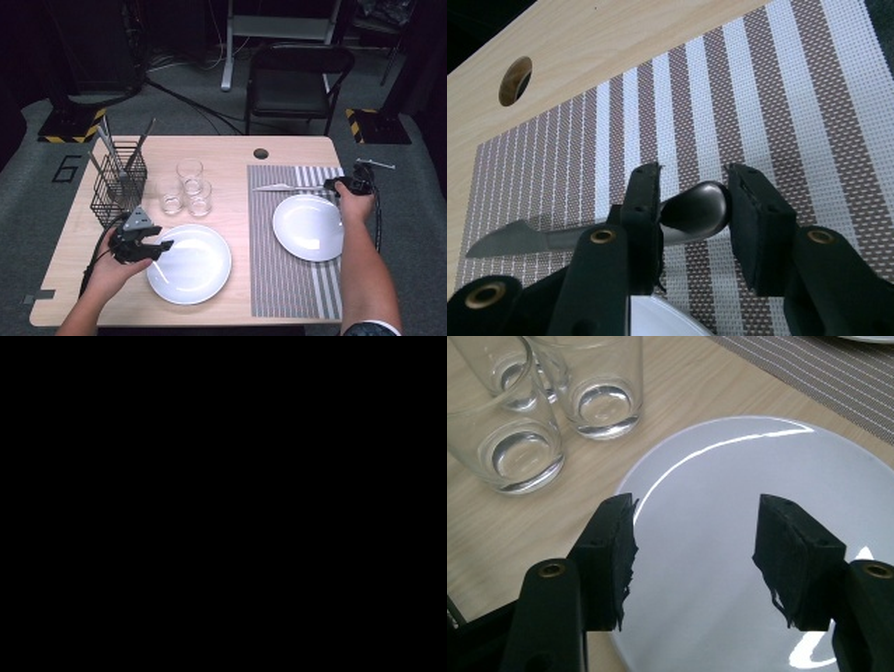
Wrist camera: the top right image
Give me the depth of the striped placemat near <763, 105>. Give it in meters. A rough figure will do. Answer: Approximately 0.14 meters.
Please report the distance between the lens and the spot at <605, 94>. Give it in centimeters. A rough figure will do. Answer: Approximately 20 centimeters.
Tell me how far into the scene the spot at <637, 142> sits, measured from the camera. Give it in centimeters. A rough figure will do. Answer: Approximately 17 centimeters.
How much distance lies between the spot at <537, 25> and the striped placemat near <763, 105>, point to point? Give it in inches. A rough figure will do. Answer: Approximately 10 inches.
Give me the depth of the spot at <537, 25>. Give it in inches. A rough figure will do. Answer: Approximately 11 inches.
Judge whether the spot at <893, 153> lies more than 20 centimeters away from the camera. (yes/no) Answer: No.
